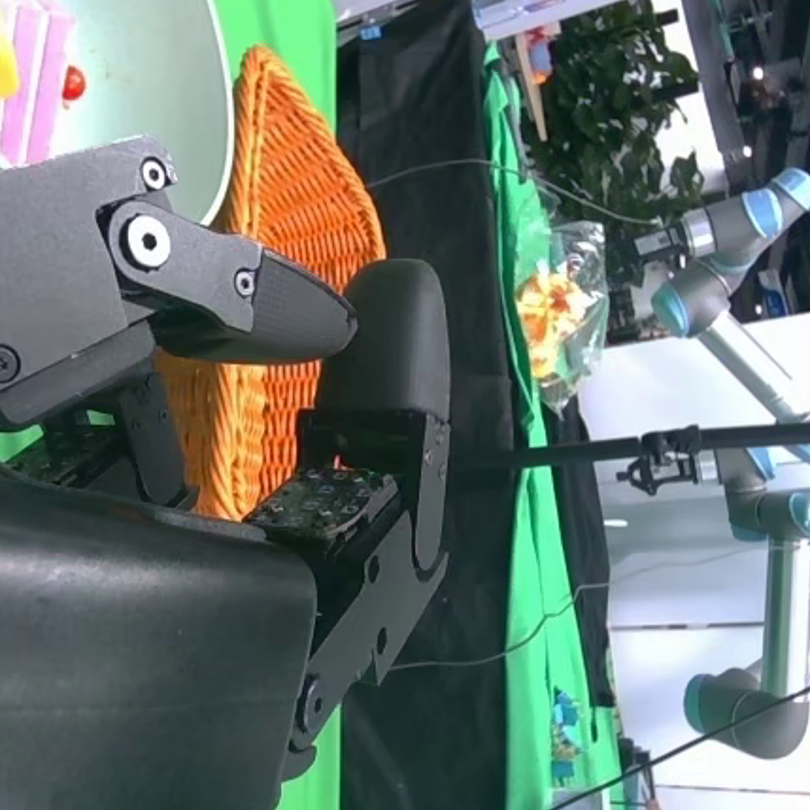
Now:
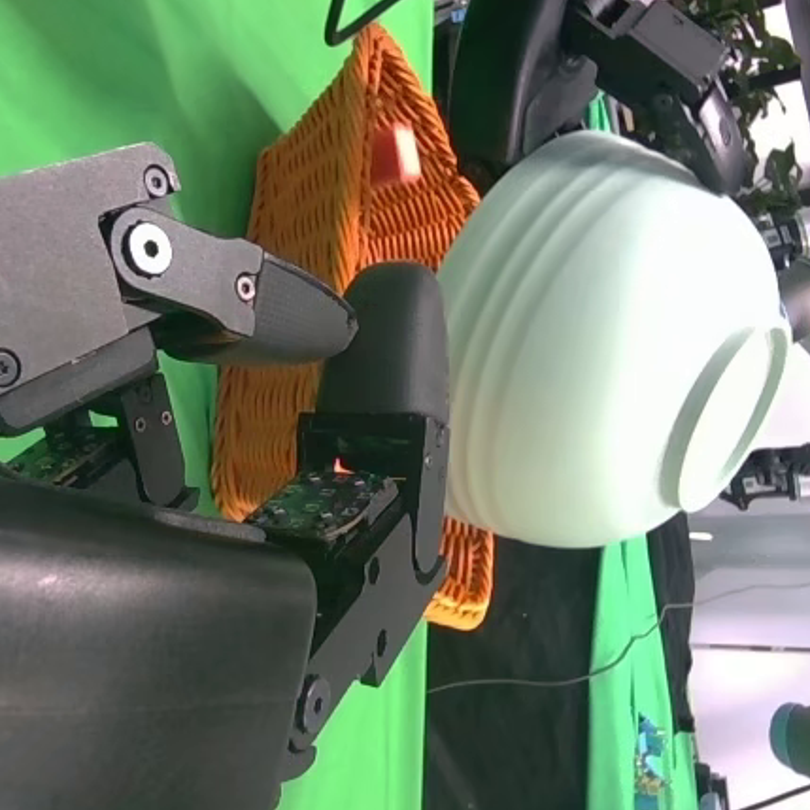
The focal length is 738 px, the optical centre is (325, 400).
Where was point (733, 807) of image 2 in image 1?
[656, 777]
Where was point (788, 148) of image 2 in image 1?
[690, 156]
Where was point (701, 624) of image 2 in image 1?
[617, 604]
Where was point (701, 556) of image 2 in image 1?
[616, 541]
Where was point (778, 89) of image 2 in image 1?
[680, 101]
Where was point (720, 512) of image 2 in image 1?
[632, 499]
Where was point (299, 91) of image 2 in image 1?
hidden
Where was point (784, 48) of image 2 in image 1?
[682, 62]
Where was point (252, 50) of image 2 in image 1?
hidden
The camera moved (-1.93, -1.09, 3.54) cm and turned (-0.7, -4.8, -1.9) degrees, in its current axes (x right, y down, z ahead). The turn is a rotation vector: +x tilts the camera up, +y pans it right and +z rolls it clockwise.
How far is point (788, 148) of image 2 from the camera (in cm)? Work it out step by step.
In image 1: (690, 156)
Lens distortion: small
Corrected for the turn = (690, 156) rotated by (0.7, 4.8, 1.9) degrees = (781, 148)
Disparity in x = 781 - 788 = -7 px, too small to triangulate
Depth ~ 415.0 cm
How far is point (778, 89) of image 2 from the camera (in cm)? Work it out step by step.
In image 1: (680, 101)
Lens distortion: small
Corrected for the turn = (680, 101) rotated by (0.7, 4.8, 1.9) degrees = (772, 90)
Disparity in x = 772 - 778 = -6 px, too small to triangulate
Depth ~ 430.3 cm
